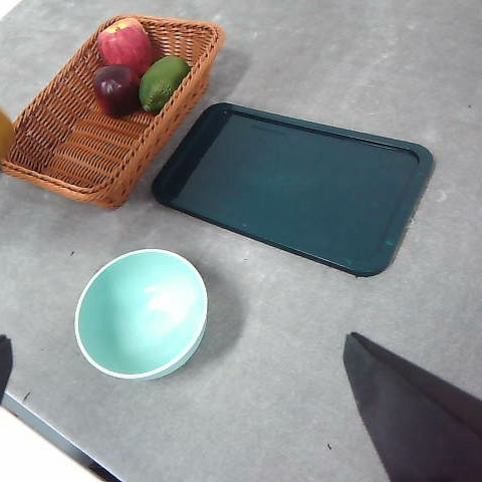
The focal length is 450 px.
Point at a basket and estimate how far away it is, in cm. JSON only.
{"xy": [81, 141], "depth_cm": 60.1}
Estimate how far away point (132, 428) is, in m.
0.395
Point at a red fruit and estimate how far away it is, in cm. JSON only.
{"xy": [127, 42], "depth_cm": 58.1}
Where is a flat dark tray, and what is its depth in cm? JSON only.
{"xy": [295, 185], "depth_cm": 48.3}
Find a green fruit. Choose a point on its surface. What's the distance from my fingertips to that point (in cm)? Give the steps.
Where the fingertips would meet: at (181, 348), depth ≈ 12.3 cm
Green fruit: at (165, 82), depth ≈ 54.3 cm
Forward = object depth - fingertip depth = 54.3 - 12.3 = 42.0 cm
Right of the fingertips ≈ -1.6 cm
Down from the fingertips ≈ -21.8 cm
Straight-line distance = sqrt(forward^2 + right^2 + down^2) = sqrt(42.0^2 + (-1.6)^2 + (-21.8)^2) = 47.3 cm
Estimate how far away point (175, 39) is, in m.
0.608
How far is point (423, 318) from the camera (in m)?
0.381
